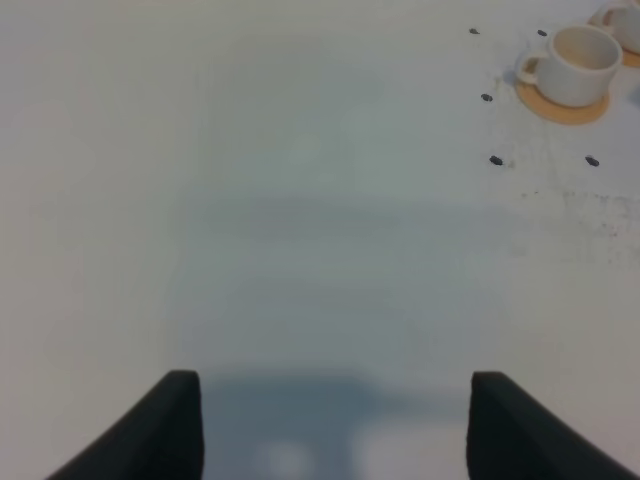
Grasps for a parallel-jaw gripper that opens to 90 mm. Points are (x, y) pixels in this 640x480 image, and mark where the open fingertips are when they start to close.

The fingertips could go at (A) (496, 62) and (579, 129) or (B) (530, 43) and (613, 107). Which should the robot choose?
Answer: B

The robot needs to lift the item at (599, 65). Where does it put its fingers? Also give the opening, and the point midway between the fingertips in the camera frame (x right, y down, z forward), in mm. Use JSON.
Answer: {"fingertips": [[519, 49], [624, 95]], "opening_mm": 71, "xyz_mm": [166, -96, 328]}

